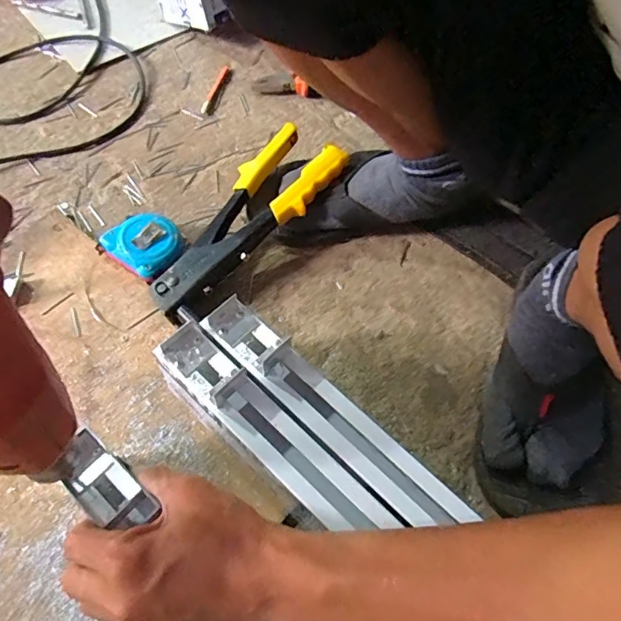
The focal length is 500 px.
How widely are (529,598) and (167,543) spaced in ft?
0.570

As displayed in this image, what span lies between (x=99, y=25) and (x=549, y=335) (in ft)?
2.301

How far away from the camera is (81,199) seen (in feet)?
1.825

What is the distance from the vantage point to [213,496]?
0.294 meters

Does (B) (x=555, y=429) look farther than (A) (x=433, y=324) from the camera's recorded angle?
No

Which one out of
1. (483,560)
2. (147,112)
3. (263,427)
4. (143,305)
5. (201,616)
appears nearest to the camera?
(483,560)

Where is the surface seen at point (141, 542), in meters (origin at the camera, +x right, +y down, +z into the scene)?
(-0.091, 0.124, 0.265)

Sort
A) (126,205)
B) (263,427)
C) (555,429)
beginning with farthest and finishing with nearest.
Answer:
1. (126,205)
2. (555,429)
3. (263,427)

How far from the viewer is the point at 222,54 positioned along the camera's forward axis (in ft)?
2.250

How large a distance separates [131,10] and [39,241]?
0.410 metres

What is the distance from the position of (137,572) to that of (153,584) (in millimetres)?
10

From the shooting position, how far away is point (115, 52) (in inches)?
26.19

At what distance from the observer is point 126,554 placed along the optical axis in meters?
0.259

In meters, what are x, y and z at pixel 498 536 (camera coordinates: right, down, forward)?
(0.085, 0.102, 0.233)

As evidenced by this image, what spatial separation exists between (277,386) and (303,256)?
0.710ft

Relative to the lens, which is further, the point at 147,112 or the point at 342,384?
the point at 147,112

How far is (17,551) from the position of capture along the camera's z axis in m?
0.378

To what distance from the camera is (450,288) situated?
0.538 m

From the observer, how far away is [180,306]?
0.467 metres

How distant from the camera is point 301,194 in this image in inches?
19.79

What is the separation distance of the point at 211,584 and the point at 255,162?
410 mm

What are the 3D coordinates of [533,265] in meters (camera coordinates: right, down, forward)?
(0.229, -0.046, 0.532)

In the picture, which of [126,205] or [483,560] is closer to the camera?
[483,560]
